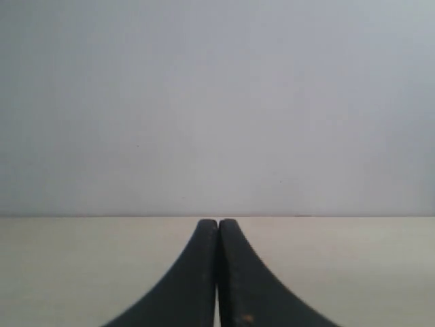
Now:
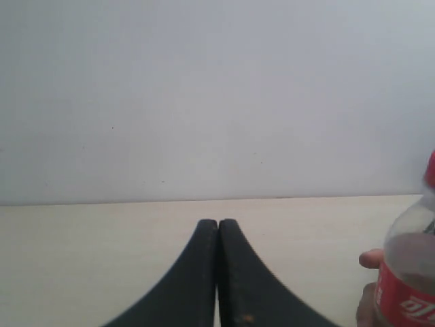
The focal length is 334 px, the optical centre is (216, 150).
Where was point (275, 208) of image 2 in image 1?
[293, 226]
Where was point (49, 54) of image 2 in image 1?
[79, 75]
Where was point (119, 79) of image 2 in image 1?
[143, 99]
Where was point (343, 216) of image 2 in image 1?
[362, 236]
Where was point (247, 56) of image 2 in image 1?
[267, 77]
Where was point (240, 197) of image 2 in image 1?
[258, 213]
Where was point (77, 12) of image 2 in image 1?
[105, 36]
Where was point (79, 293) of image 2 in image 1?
[104, 308]
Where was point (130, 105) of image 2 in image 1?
[153, 123]
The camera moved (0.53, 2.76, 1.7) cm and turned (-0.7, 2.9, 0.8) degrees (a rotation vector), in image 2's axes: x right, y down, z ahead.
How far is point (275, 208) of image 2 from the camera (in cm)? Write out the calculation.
Same point in image 1: (293, 226)
Lens distortion: small
Corrected for the turn = (293, 226) rotated by (0.7, -2.9, -0.8) degrees = (276, 220)
Parallax in y = 220 - 208 = 12 px
Pixels from centre = 220 - 150 = 70 px
Depth = (focal length * move down - pixels from centre * move ahead) / parallax = (334 * 2.76 - 70 * 1.7) / 12 = (921.84 - 119) / 12 = 802.84 / 12 = 66.9 cm
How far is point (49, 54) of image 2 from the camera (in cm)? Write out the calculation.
Same point in image 1: (79, 75)
Lens distortion: small
Corrected for the turn = (79, 75) rotated by (0.7, -2.9, -0.8) degrees = (57, 71)
Parallax in y = 71 - 54 = 17 px
Pixels from centre = 71 - 150 = -79 px
Depth = (focal length * move down - pixels from centre * move ahead) / parallax = (334 * 2.76 - (-79) * 1.7) / 17 = (921.84 - (-134.3)) / 17 = 1056.14 / 17 = 62.1 cm
